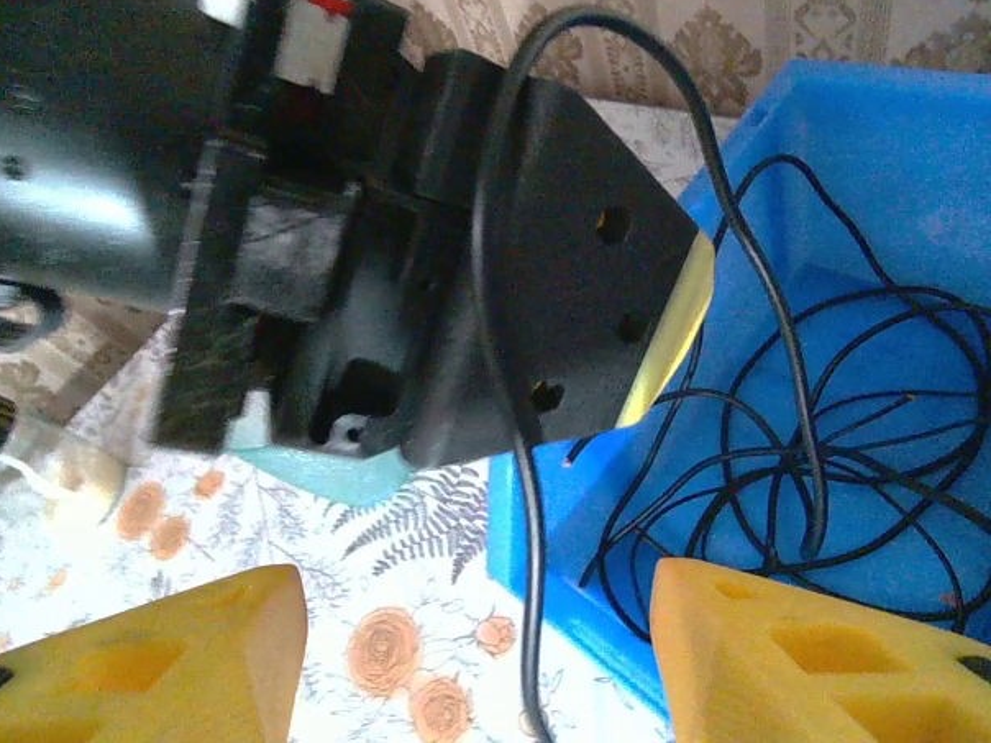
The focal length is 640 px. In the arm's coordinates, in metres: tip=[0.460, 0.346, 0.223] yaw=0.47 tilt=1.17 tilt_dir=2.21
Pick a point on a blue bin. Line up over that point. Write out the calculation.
Blue bin: pixel (895, 140)
Going straight down, the gripper lands: below the picture
Gap right in the picture ≈ 0.138 m
Gap up in the picture ≈ 0.187 m
Picture right, in the arm's axes = (cos(yaw), sin(yaw)) = (cos(0.47), sin(0.47)) = (0.892, 0.453)
Picture up, in the arm's axes = (-sin(yaw), cos(yaw)) = (-0.453, 0.892)
Move = gap right * picture right + gap up * picture up = 0.138 * (0.892, 0.453) + 0.187 * (-0.453, 0.892) = (0.038, 0.229) m
Goal = tip + move = (0.460, 0.346) + (0.038, 0.229) = (0.498, 0.575) m
Length of the move = sqrt(0.038^2 + 0.229^2) = 0.232 m
Lined up to begin with (within 0.02 m)? 0.232 >= 0.02, so no
